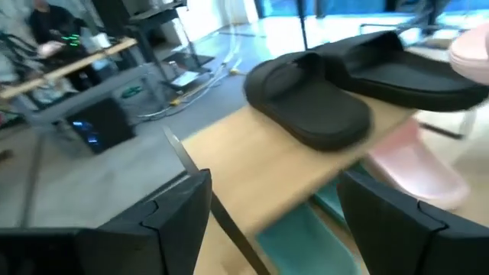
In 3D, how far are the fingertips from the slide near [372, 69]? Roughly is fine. 0.29 meters
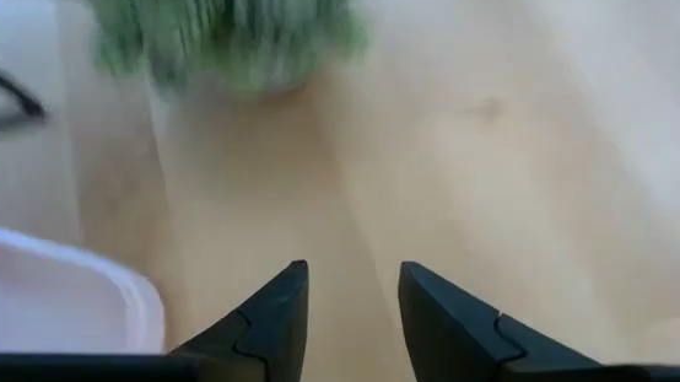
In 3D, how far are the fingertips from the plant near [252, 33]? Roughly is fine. 0.10 meters
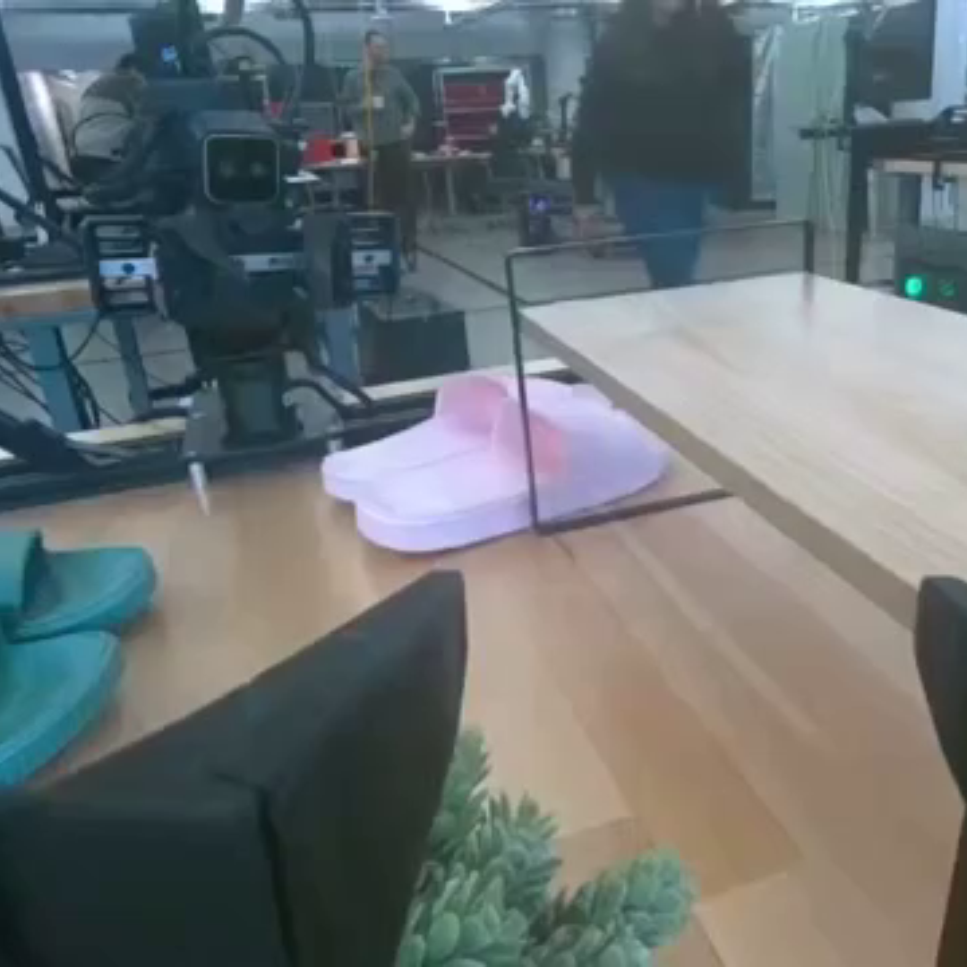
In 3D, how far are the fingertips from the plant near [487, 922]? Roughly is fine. 0.07 meters
